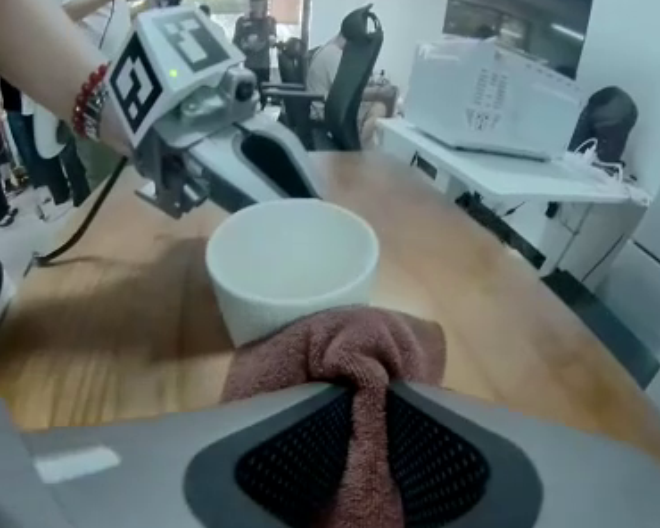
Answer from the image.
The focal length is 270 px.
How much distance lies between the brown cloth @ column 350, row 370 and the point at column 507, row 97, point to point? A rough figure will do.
Roughly 73 cm in a straight line.

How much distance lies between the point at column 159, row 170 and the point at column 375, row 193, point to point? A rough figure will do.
Roughly 32 cm in a straight line.

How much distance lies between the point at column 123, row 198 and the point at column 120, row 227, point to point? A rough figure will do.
Roughly 10 cm in a straight line.

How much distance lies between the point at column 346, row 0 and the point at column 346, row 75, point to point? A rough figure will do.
Roughly 423 cm in a straight line.

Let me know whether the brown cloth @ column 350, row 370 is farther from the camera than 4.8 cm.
Yes

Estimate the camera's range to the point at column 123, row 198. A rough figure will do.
The point at column 123, row 198 sits about 38 cm away.

